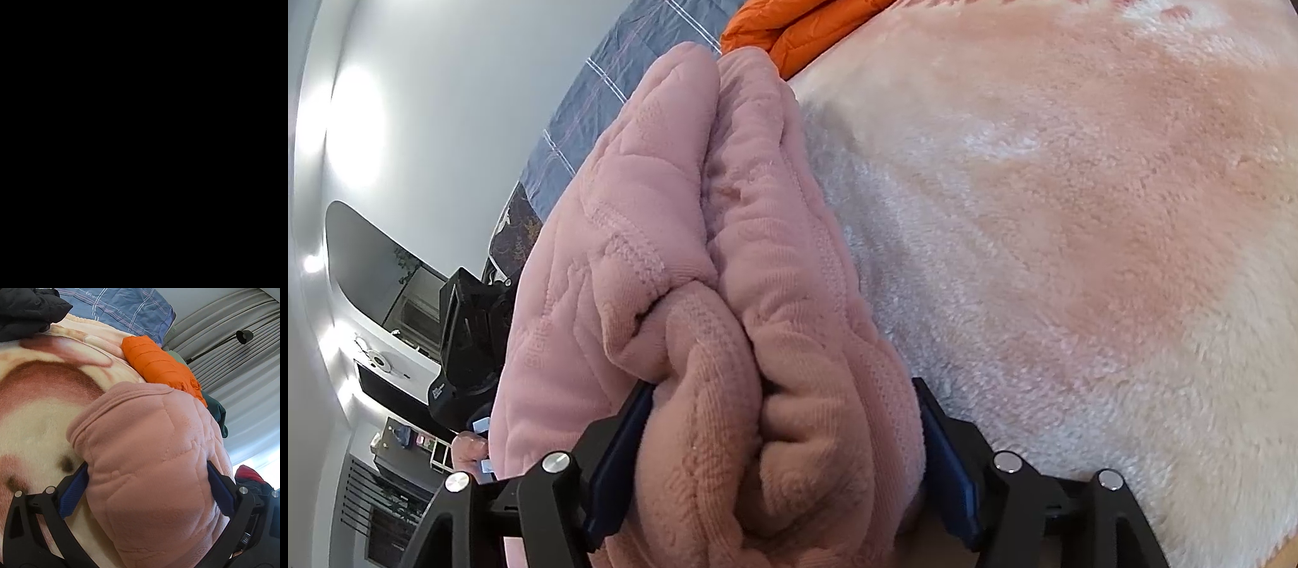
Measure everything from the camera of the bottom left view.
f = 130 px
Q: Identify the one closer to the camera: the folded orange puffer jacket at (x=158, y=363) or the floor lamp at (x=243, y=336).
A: the folded orange puffer jacket
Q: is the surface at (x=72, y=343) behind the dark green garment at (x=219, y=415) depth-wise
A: no
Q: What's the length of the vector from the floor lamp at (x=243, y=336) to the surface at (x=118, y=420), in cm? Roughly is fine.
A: 120 cm
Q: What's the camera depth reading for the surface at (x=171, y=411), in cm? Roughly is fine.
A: 10 cm
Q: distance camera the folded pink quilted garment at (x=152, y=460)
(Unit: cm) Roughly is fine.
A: 8 cm
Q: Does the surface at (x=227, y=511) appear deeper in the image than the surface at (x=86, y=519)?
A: no
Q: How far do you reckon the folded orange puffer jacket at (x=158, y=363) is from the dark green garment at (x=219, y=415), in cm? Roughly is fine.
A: 29 cm
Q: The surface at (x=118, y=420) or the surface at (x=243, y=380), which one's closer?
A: the surface at (x=118, y=420)
